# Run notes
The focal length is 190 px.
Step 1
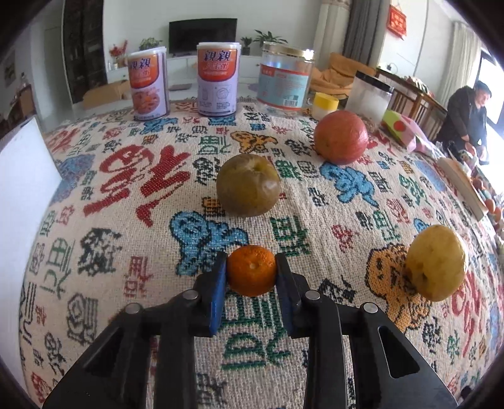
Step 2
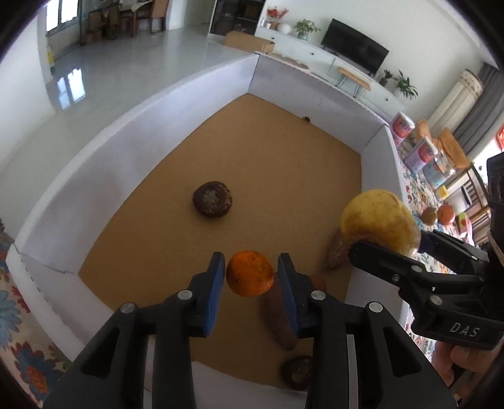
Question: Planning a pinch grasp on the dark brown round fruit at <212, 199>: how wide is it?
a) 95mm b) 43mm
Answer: b

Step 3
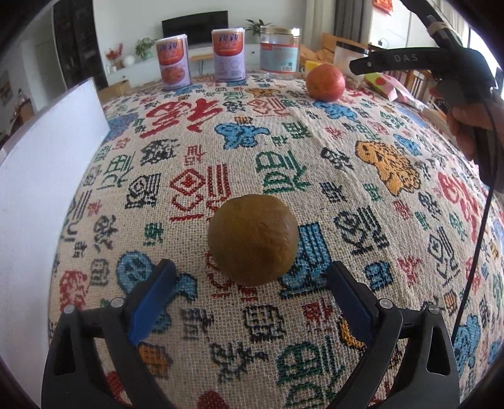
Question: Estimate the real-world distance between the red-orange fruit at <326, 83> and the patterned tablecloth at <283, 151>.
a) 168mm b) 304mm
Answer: a

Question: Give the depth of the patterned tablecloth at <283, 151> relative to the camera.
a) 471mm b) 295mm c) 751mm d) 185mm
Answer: d

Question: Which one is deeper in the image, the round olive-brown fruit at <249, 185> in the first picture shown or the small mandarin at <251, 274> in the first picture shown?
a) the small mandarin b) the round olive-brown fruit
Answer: b

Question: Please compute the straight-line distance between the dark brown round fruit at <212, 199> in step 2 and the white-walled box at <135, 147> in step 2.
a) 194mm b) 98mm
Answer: b

